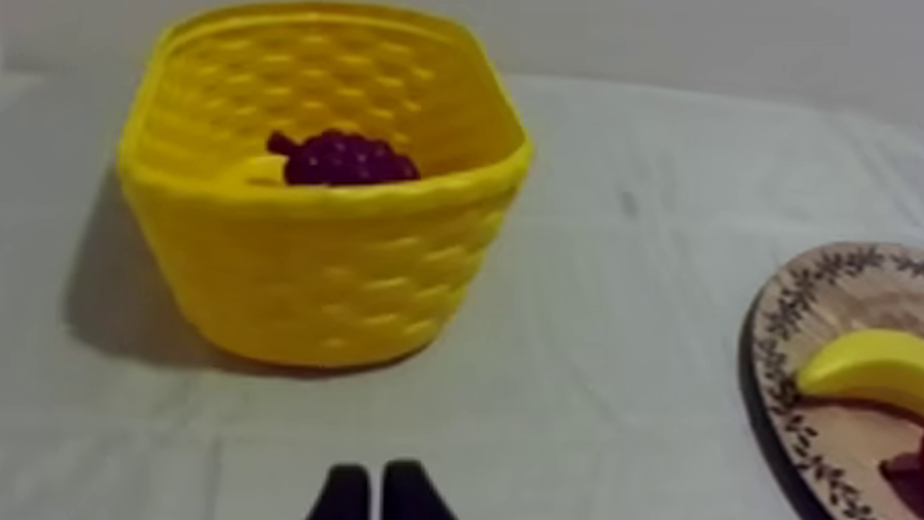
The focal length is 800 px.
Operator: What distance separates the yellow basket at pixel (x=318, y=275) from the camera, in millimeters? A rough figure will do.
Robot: 345
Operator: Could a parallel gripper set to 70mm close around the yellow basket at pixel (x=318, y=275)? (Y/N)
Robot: N
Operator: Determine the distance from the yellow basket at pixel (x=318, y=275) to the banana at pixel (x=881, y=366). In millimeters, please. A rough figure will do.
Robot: 306
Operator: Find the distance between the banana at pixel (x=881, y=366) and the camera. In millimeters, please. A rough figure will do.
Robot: 365
